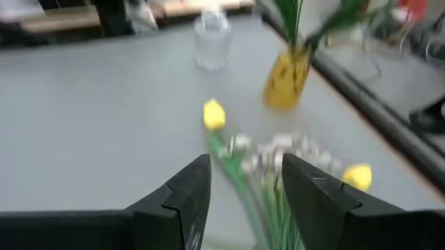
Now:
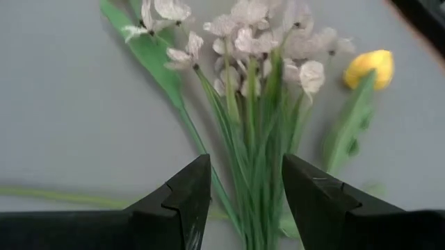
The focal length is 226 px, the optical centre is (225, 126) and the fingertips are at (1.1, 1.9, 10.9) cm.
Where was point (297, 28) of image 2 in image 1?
[310, 153]
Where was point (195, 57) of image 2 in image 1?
[253, 168]
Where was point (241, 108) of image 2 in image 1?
[276, 197]
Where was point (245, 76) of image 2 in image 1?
[279, 176]
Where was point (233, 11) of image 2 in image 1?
[274, 140]
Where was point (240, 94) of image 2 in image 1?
[276, 189]
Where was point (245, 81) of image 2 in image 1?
[279, 179]
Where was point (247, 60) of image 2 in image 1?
[280, 166]
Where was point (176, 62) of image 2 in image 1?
[244, 171]
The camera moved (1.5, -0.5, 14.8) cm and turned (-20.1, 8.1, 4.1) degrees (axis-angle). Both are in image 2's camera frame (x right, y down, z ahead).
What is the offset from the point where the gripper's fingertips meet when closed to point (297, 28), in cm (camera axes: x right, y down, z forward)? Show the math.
In image 1: (310, 153)
Lens distortion: small
With the camera's turn undone = (310, 153) rotated by (20.1, -8.1, -4.1) degrees = (275, 68)
Parallax in y = 68 - 28 = 40 px
Pixels from centre = 68 - 126 = -58 px
Depth = (focal length * move down - pixels from centre * move ahead) / parallax = (226 * (-0.5) - (-58) * 14.8) / 40 = (-113 - (-858.4)) / 40 = 745.4 / 40 = 18.6 cm
Right of the camera = (x - centre x) * depth / focal length = (297 - 225) * 18.6 / 226 = 5.9 cm
Down from the camera = (y - centre y) * depth / focal length = (28 - 126) * 18.6 / 226 = -8.1 cm
From the fingertips = (right, down, depth) - fingertips = (5.9, -8.1, 18.6) - (1.1, 1.9, 10.9) = (4.8, -10.0, 7.7) cm
Between the fingers? no
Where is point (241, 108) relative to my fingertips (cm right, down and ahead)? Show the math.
In image 1: (276, 197)
Lens distortion: small
With the camera's turn undone = (276, 197) rotated by (20.1, -8.1, -4.1) degrees = (243, 112)
Parallax in y = 112 - 108 = 4 px, too small to triangulate
Depth by eye: about 17.4 cm
Right of the camera = (x - centre x) * depth / focal length = (241 - 225) * 17.4 / 226 = 1.2 cm
Down from the camera = (y - centre y) * depth / focal length = (108 - 126) * 17.4 / 226 = -1.4 cm
From the fingertips = (right, down, depth) - fingertips = (1.2, -1.4, 17.4) - (1.1, 1.9, 10.9) = (0.1, -3.3, 6.5) cm
Between the fingers? no
